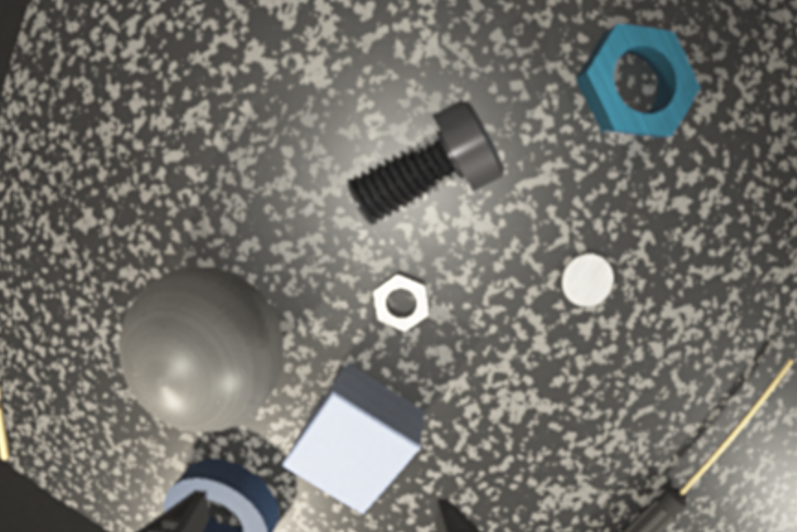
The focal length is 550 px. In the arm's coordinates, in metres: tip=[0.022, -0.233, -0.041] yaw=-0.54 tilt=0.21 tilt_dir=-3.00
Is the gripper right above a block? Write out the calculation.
Block: at (356, 439)
Going straight down, the gripper lands at: (351, 429)
Error right in the image ≈ 0.002 m
Error up in the image ≈ -0.003 m
Image right, in the arm's axes = (cos(yaw), sin(yaw)) = (cos(-0.54), sin(-0.54)) = (0.858, -0.514)
Image up, in the arm's axes = (-sin(yaw), cos(yaw)) = (0.514, 0.858)
Move = error right × image right + error up × image up = 0.002 × (0.858, -0.514) + (-0.003) × (0.514, 0.858) = (0.000, -0.004) m
Goal = tip + move = (0.022, -0.233) + (0.000, -0.004) = (0.022, -0.237) m
Length of the move = √(0.000² + (-0.004)²) = 0.004 m
Lined up (within 0.02 m)? 0.004 < 0.02, so yes
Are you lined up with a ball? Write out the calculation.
Ball: at (201, 348)
Going straight down, the gripper lands at: (351, 429)
Error right in the image ≈ -0.045 m
Error up in the image ≈ 0.040 m
Image right, in the arm's axes = (cos(yaw), sin(yaw)) = (cos(-0.54), sin(-0.54)) = (0.858, -0.514)
Image up, in the arm's axes = (-sin(yaw), cos(yaw)) = (0.514, 0.858)
Move = error right × image right + error up × image up = -0.045 × (0.858, -0.514) + 0.040 × (0.514, 0.858) = (-0.018, 0.057) m
Goal = tip + move = (0.022, -0.233) + (-0.018, 0.057) = (0.004, -0.176) m
Length of the move = √((-0.018)² + 0.057²) = 0.060 m
Lined up (within 0.02 m)? 0.060 ≥ 0.02, so no
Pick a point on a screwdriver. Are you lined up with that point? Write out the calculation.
Screwdriver: at (654, 516)
Going straight down, the gripper lands at: (351, 429)
Error right in the image ≈ 0.139 m
Error up in the image ≈ -0.051 m
Image right, in the arm's axes = (cos(yaw), sin(yaw)) = (cos(-0.54), sin(-0.54)) = (0.858, -0.514)
Image up, in the arm's axes = (-sin(yaw), cos(yaw)) = (0.514, 0.858)
Move = error right × image right + error up × image up = 0.139 × (0.858, -0.514) + (-0.051) × (0.514, 0.858) = (0.093, -0.115) m
Goal = tip + move = (0.022, -0.233) + (0.093, -0.115) = (0.115, -0.348) m
Length of the move = √(0.093² + (-0.115)²) = 0.148 m
Lined up (within 0.02 m)? 0.148 ≥ 0.02, so no
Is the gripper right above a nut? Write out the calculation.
Nut: at (402, 315)
Going straight down, the gripper lands at: (351, 429)
Error right in the image ≈ 0.015 m
Error up in the image ≈ 0.039 m
Image right, in the arm's axes = (cos(yaw), sin(yaw)) = (cos(-0.54), sin(-0.54)) = (0.858, -0.514)
Image up, in the arm's axes = (-sin(yaw), cos(yaw)) = (0.514, 0.858)
Move = error right × image right + error up × image up = 0.015 × (0.858, -0.514) + 0.039 × (0.514, 0.858) = (0.033, 0.026) m
Goal = tip + move = (0.022, -0.233) + (0.033, 0.026) = (0.055, -0.207) m
Length of the move = √(0.033² + 0.026²) = 0.042 m
Lined up (within 0.02 m)? 0.042 ≥ 0.02, so no
